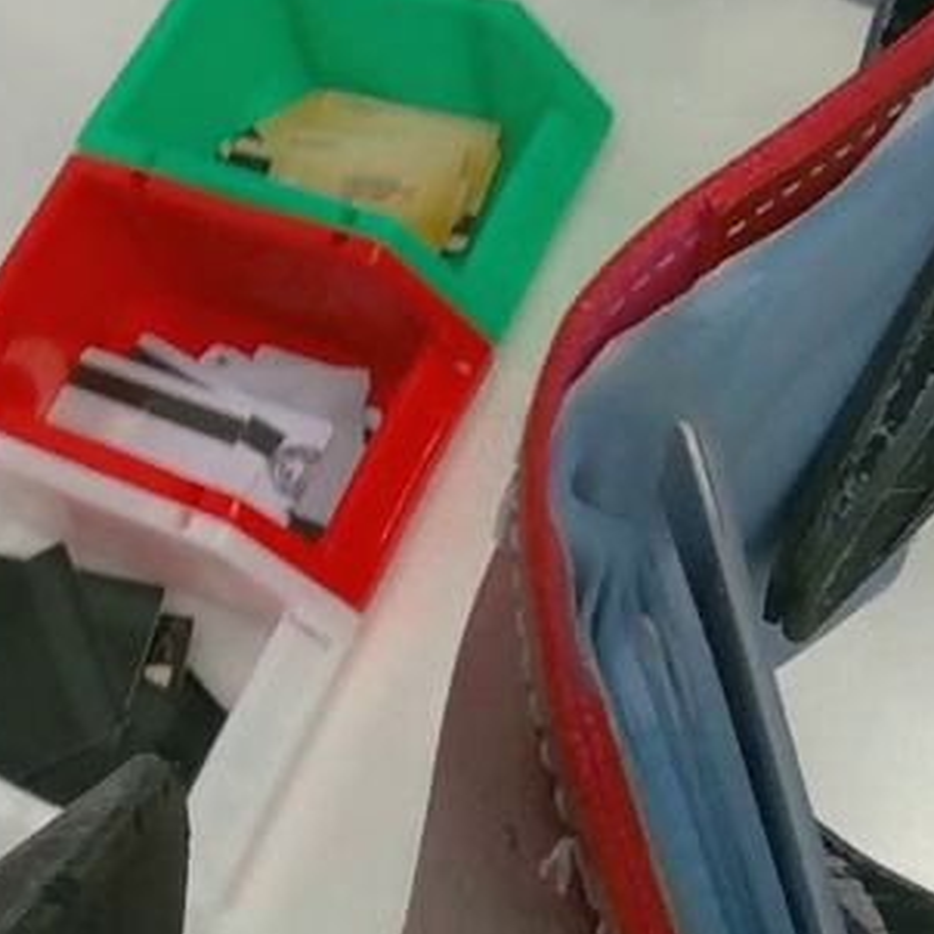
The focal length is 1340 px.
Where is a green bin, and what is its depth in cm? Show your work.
Location: (286, 23)
Edges: (165, 13), (569, 200)
Span in pixels = sqrt((569 - 165)^2 + (200 - 13)^2) = 445 px
Physical span ≈ 18.2 cm
Depth = focal length * physical span / span in pixels = 1340 * 18.2 / 445 = 54.8 cm
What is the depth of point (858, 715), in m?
0.481
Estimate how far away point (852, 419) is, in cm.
13.4
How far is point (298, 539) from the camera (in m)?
0.472
